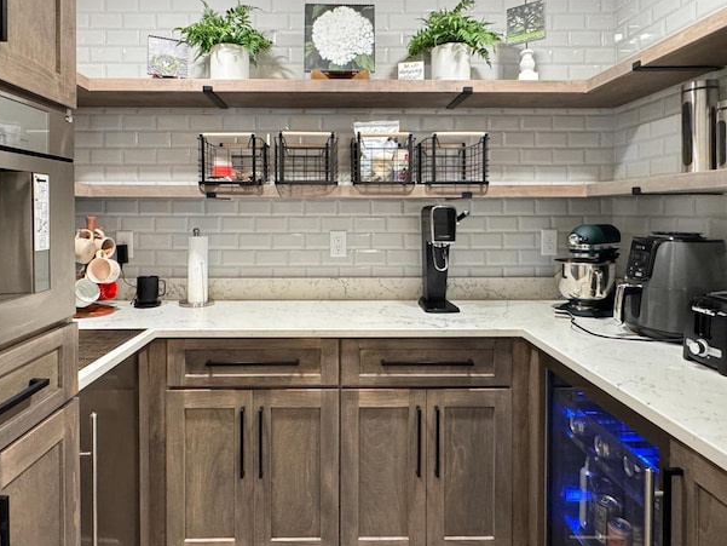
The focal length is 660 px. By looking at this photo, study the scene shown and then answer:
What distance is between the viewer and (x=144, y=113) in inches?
114

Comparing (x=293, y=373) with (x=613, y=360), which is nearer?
(x=613, y=360)

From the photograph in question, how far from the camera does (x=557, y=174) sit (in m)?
3.00

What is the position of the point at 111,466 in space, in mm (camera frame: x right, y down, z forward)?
(-725, 557, 1905)

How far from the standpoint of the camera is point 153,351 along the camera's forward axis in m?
2.25

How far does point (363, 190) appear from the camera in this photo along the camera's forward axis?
2630 millimetres

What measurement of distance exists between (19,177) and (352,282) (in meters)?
1.90

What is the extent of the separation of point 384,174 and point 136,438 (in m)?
1.33

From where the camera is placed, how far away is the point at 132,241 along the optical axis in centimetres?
292

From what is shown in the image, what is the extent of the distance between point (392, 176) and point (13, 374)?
1752mm

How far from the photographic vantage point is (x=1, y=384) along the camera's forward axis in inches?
44.3

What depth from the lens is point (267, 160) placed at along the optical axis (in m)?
2.84

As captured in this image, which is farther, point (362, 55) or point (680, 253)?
point (362, 55)

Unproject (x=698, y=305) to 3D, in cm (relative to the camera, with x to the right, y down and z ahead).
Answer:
(86, 8, 171)

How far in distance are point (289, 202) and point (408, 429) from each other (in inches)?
46.3

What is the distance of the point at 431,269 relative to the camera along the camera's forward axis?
2654 millimetres

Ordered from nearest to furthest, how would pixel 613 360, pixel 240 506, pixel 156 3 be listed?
pixel 613 360 → pixel 240 506 → pixel 156 3

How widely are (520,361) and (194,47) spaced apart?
6.19 feet

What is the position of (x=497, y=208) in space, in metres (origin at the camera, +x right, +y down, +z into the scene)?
(0.60, -0.29, 2.98)

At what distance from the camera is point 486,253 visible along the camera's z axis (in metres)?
3.00

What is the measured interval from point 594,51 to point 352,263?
142cm

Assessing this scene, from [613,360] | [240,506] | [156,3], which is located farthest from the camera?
[156,3]
